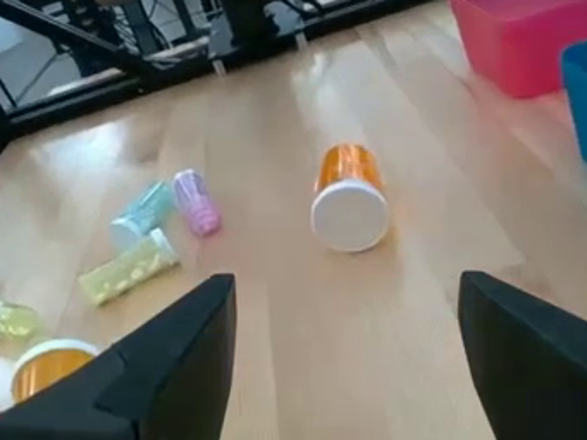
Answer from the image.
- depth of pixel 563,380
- Approximately 72 mm.
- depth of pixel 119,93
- Approximately 723 mm.
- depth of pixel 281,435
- Approximately 251 mm.
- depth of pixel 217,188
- Approximately 457 mm.
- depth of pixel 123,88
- Approximately 719 mm.
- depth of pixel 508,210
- Approximately 327 mm.
